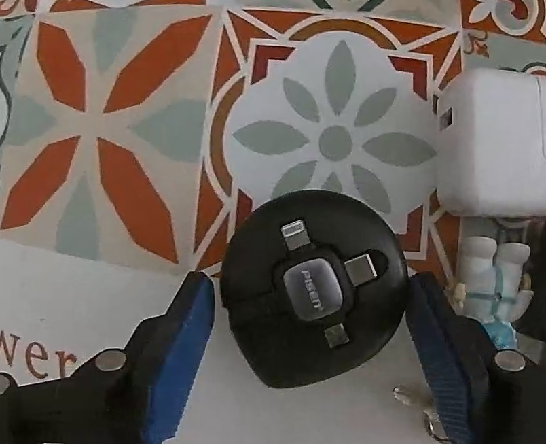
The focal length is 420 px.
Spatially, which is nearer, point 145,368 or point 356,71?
point 145,368

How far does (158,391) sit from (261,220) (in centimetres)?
5.6

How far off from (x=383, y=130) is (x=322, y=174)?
0.084 feet

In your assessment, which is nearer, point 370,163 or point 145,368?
point 145,368

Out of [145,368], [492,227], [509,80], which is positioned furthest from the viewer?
[492,227]

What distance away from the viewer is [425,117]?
0.133m

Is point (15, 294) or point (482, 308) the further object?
point (15, 294)

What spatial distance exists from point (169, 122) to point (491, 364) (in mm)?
124

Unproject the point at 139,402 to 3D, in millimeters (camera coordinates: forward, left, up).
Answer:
(74, 27, -36)

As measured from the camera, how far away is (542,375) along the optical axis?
68 millimetres

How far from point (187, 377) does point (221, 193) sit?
0.213ft

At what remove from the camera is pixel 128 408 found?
73 millimetres

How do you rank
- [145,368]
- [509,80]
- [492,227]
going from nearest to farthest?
[145,368]
[509,80]
[492,227]

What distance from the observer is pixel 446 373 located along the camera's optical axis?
8.3 centimetres

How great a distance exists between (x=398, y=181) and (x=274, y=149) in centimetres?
4.3

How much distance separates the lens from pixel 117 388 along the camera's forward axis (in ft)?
0.248

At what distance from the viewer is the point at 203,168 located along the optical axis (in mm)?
141

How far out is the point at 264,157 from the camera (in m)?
0.138

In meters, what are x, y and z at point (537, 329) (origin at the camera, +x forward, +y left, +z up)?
(0.108, -0.080, -0.036)

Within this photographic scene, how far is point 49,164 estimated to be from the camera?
14.7 centimetres

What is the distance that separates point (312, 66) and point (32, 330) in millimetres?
150

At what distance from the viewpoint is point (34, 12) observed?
0.150 meters

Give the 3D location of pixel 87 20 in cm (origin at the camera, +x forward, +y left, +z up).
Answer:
(14.7, 7.9, 8.1)
